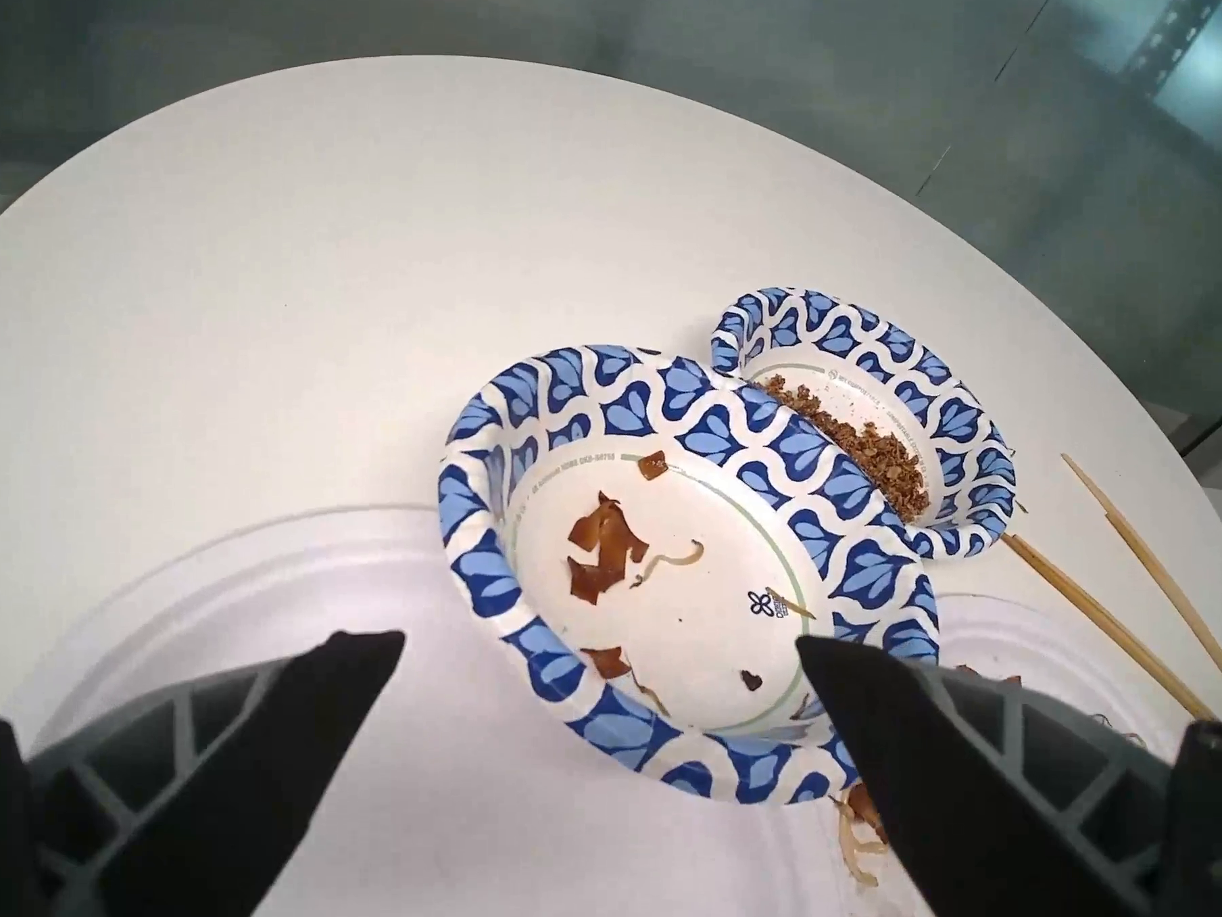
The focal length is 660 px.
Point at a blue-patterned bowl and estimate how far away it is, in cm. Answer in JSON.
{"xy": [826, 344], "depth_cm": 39.8}
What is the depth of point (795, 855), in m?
0.21
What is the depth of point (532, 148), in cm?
47.1
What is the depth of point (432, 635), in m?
0.23
